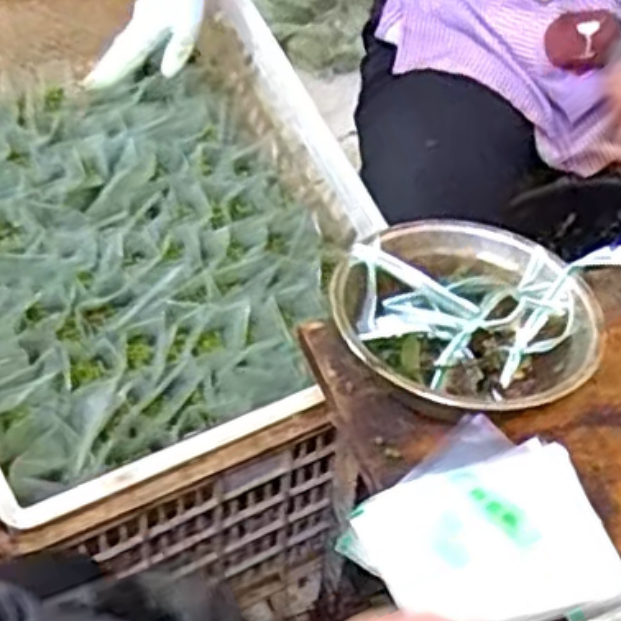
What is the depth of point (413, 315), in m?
0.649
